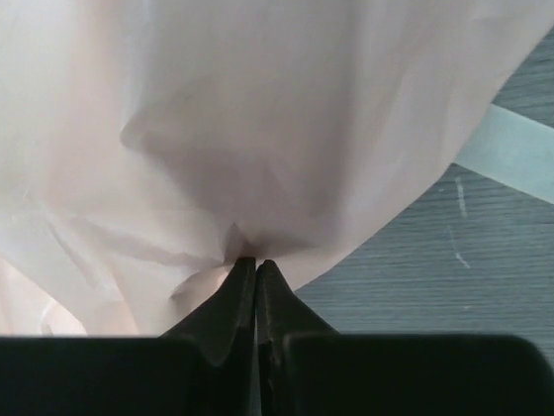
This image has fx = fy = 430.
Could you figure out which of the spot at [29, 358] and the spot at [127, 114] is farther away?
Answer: spot at [127, 114]
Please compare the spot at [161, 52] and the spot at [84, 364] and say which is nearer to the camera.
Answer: spot at [84, 364]
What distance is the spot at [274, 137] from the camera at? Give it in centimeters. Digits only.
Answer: 16.0
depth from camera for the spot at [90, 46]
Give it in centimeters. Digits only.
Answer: 16.3
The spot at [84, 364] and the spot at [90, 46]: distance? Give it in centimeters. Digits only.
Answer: 16.1
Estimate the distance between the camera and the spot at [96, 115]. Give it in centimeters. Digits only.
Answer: 16.9
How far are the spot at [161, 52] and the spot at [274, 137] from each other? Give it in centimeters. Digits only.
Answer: 5.1
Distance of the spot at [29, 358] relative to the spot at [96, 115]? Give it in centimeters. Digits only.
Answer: 15.5
